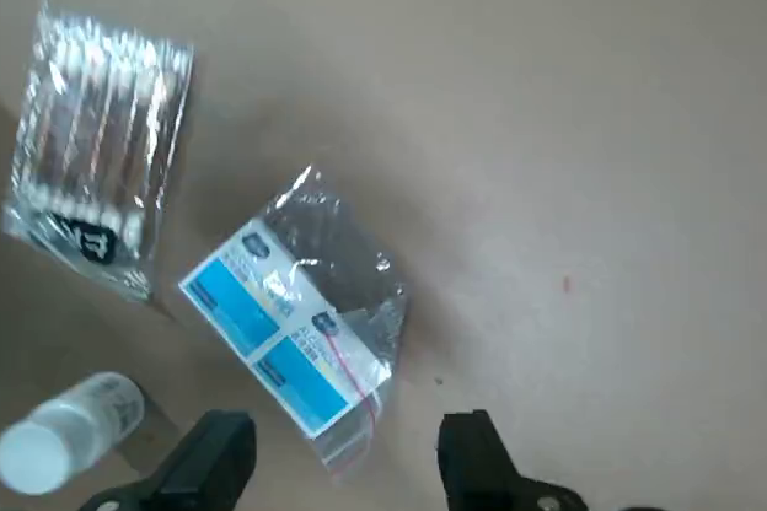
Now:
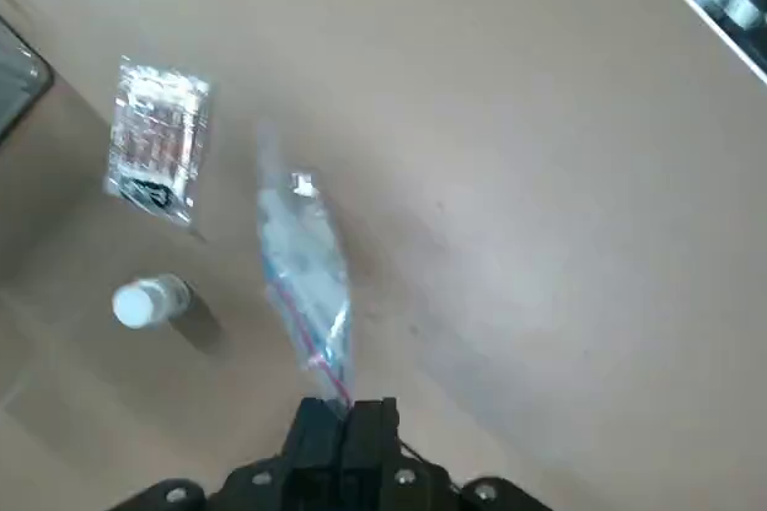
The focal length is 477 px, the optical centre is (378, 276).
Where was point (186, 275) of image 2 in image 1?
[137, 372]
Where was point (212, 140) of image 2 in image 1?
[188, 153]
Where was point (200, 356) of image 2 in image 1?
hidden
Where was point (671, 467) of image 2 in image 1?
out of view
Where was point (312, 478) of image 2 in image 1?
on the gripper
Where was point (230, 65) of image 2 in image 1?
[225, 30]
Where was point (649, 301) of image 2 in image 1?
out of view
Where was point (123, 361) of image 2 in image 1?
[30, 501]
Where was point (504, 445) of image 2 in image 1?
out of view
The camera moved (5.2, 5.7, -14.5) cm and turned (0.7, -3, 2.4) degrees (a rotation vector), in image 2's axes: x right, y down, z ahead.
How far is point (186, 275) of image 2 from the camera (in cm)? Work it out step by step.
In image 1: (137, 372)
Lens distortion: small
Without the rotation = (137, 372) rotated by (-0.7, 3, -2.4) degrees = (171, 385)
Disparity in y = 385 − 275 = 110 px
Pixels from centre = 385 − 276 = 109 px
Depth = (focal length × move down − pixels from centre × move ahead) / disparity = (477 × 5.7 − 109 × (-14.5)) / 110 = (2718.9 − (-1580.5)) / 110 = 4299.4 / 110 = 39.1 cm
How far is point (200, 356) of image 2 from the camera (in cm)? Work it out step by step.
In image 1: hidden, so can't triangulate
Depth by eye ≈ 39.8 cm
